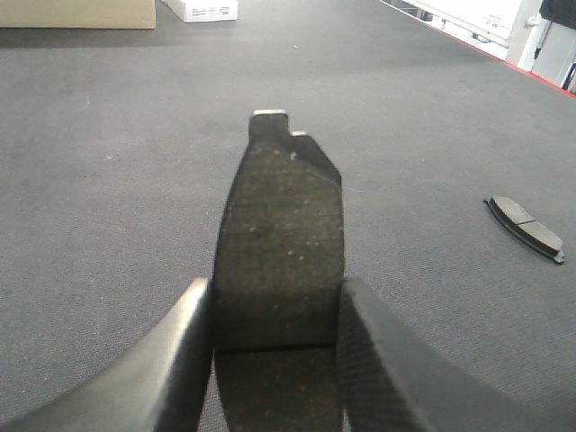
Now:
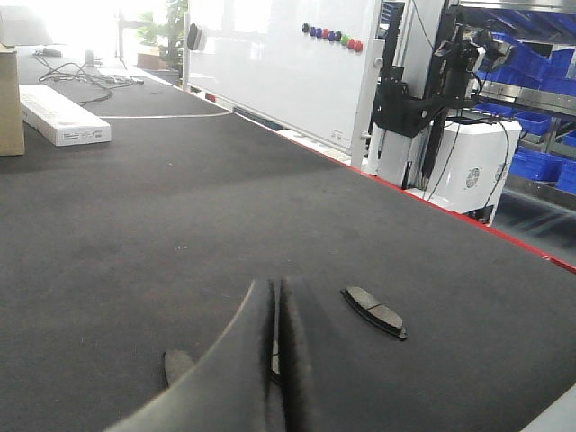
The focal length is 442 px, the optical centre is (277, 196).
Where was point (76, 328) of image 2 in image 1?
[202, 200]
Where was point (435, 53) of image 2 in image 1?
out of view
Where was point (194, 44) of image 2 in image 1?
out of view
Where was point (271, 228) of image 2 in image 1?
[404, 123]
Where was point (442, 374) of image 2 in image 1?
out of view
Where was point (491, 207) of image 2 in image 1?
out of view
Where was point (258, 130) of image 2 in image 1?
[395, 14]
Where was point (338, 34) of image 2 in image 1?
out of view
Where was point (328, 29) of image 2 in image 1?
out of view
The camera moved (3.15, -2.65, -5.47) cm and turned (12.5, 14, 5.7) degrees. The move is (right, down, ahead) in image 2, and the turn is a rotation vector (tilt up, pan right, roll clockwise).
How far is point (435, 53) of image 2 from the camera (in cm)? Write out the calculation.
In image 1: out of view, so can't triangulate
Estimated depth ≈ 147.1 cm
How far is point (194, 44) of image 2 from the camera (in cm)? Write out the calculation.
In image 1: out of view, so can't triangulate
Estimated depth ≈ 206.0 cm
